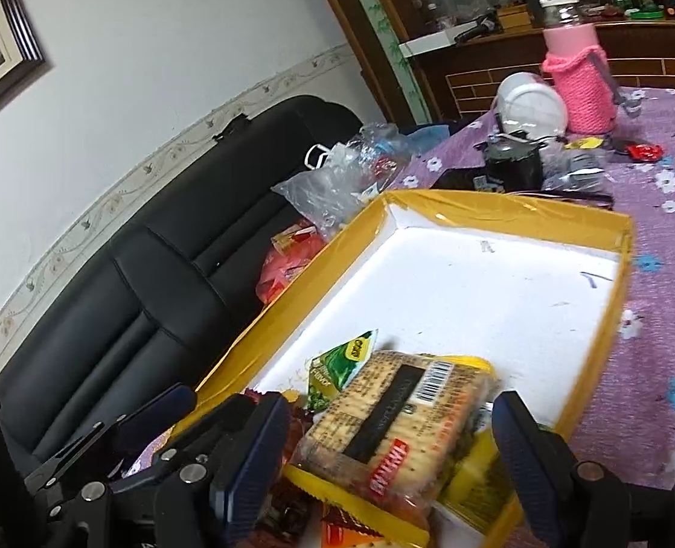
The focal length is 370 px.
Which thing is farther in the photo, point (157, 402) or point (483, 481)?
point (157, 402)

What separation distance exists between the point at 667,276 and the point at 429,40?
121.9 centimetres

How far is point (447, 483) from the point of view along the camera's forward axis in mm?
139

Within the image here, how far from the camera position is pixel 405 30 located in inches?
46.33

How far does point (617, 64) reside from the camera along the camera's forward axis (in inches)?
27.64

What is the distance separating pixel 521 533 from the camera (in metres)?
0.13

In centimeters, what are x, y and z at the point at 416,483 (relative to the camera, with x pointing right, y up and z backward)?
(3.0, -8.4, -13.0)

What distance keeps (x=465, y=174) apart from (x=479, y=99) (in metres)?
0.99

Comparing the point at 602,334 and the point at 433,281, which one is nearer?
the point at 602,334

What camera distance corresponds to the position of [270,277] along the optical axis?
3.138 ft

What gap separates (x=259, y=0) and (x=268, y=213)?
41.64 inches

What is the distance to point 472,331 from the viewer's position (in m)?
0.23

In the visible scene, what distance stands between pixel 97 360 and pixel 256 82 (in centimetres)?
119.7

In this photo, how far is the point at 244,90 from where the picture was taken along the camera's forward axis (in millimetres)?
1365

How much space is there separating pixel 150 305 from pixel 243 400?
0.97m

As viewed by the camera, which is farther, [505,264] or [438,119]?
[438,119]

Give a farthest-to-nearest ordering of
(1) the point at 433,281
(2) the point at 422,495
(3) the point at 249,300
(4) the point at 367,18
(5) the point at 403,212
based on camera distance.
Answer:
(4) the point at 367,18, (3) the point at 249,300, (5) the point at 403,212, (1) the point at 433,281, (2) the point at 422,495

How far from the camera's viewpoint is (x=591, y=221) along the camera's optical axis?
206mm

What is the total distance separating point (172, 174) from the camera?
4.057ft

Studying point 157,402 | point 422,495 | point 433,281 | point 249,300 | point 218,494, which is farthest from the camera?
point 249,300

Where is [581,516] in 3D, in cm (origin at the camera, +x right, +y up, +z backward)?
(5.0, -5.2, -5.4)

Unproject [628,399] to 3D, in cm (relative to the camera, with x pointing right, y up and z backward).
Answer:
(15.4, -6.6, -14.5)

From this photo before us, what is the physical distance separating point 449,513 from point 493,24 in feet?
4.78
